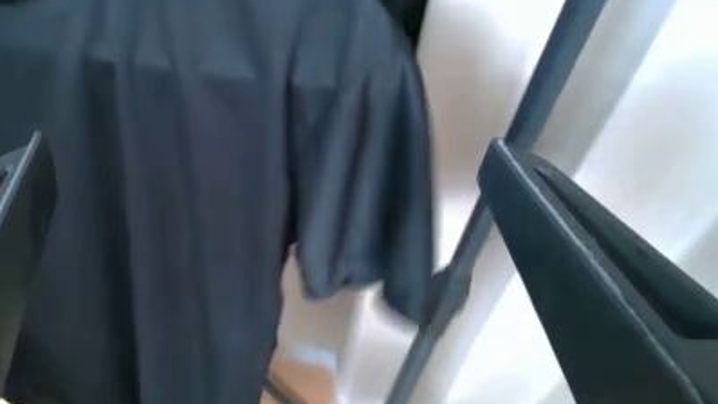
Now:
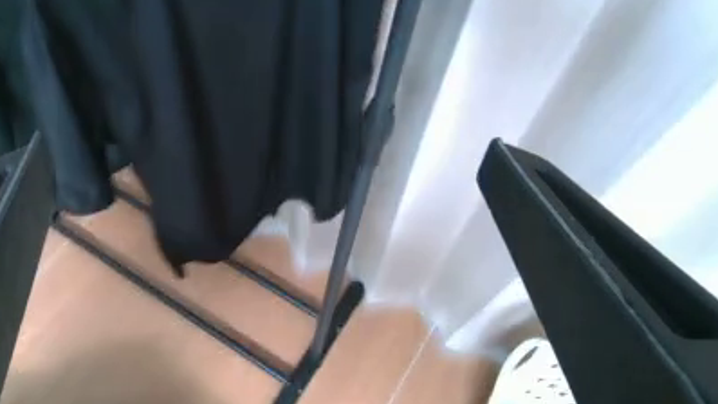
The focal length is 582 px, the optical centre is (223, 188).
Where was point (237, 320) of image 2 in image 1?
out of view
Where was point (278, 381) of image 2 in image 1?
out of view
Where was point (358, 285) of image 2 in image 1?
out of view
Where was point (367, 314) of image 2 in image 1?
out of view
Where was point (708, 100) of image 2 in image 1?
out of view
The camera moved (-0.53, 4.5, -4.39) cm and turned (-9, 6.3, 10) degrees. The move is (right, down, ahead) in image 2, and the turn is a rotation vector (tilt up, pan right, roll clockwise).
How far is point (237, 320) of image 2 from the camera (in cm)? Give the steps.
In image 1: out of view, so can't triangulate
Depth: about 128.9 cm
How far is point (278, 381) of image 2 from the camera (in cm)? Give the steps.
In image 1: out of view, so can't triangulate
Depth: about 121.9 cm
